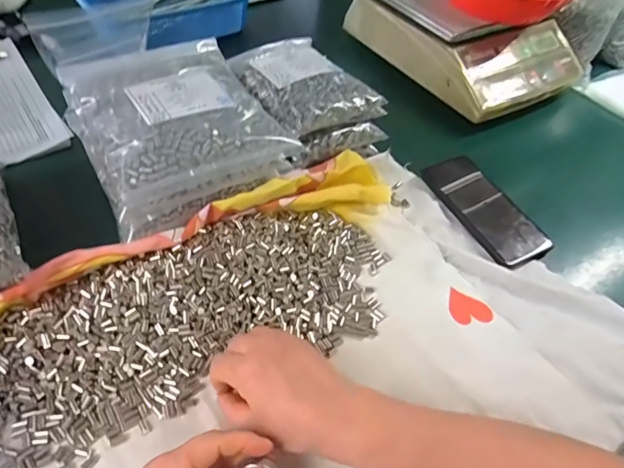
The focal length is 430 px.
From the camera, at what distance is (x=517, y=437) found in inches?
11.43

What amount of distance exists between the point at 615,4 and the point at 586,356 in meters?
0.697

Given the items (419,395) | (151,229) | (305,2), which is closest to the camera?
(419,395)

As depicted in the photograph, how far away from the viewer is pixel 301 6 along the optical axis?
3.147ft

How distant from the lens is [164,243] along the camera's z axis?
1.364 ft

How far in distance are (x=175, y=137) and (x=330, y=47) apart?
0.723 metres

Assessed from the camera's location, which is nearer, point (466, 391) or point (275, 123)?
point (466, 391)

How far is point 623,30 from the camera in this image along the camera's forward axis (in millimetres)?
821

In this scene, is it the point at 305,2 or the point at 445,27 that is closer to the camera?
the point at 445,27

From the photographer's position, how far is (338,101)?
20.02 inches

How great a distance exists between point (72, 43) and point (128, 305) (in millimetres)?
508

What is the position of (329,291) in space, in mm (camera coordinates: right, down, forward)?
(16, 58, 434)

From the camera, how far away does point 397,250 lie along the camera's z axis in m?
0.482

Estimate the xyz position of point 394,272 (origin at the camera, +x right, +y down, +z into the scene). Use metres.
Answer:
(0.087, 0.041, 0.466)

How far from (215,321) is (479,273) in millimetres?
286

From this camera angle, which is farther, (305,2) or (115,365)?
(305,2)

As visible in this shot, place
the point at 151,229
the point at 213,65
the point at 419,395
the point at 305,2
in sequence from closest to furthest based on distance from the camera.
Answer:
the point at 419,395 → the point at 151,229 → the point at 213,65 → the point at 305,2

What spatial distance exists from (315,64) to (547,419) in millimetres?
446

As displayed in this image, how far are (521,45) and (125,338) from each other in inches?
28.57

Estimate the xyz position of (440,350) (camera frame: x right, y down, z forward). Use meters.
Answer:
(0.120, 0.110, 0.414)

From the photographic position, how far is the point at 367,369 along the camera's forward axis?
39.3 cm

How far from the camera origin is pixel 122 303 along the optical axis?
37.2 cm

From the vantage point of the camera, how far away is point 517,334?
43.3cm
